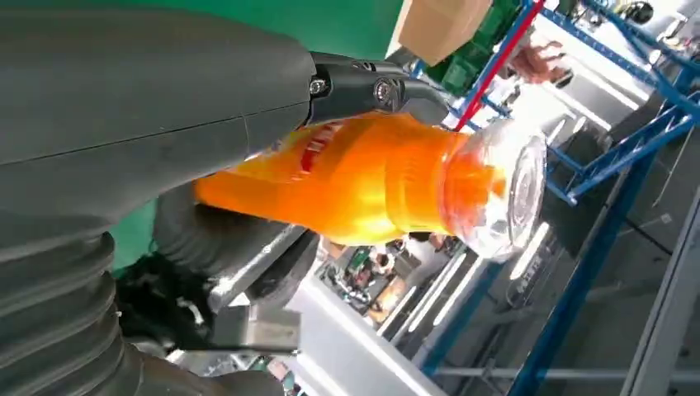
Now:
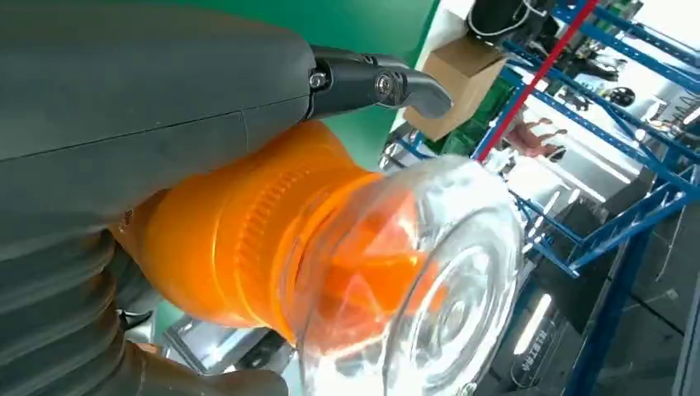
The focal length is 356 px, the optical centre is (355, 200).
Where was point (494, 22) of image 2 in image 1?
out of view
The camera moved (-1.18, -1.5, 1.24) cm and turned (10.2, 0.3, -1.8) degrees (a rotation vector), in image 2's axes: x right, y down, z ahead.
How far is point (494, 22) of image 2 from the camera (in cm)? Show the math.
Same point in image 1: out of view, so can't triangulate
Depth by eye ≈ 85.6 cm
